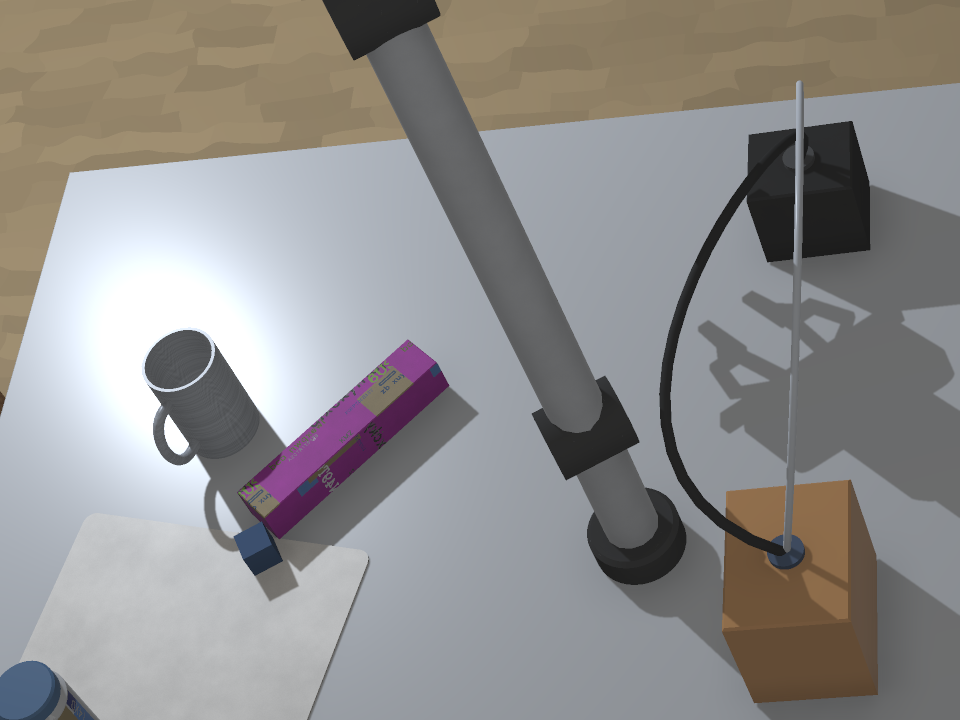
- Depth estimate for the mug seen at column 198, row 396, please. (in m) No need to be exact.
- The mug seen at column 198, row 396 sits about 2.2 m away.
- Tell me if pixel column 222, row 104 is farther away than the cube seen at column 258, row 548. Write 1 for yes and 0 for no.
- 1
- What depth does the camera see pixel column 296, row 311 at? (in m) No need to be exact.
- Estimated at 2.4 m.
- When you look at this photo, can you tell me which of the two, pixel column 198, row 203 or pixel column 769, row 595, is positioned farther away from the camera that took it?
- Farther: pixel column 198, row 203
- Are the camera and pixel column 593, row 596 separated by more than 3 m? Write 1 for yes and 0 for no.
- 0
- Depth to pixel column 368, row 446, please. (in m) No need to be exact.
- 2.2 m.
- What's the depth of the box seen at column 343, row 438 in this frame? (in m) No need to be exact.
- It's 2.2 m away.
